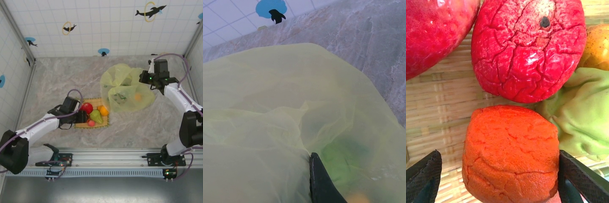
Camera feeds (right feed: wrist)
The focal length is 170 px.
> what depth is the adjoining green pear at (589,119) at
(in cm)
~9.1 centimetres
> quick check: the adjoining green pear at (589,119) left or right of the tool tip
right
> how much to nudge the hand left or right for the orange fruit at (511,154)
(in cm)
0.6 centimetres right
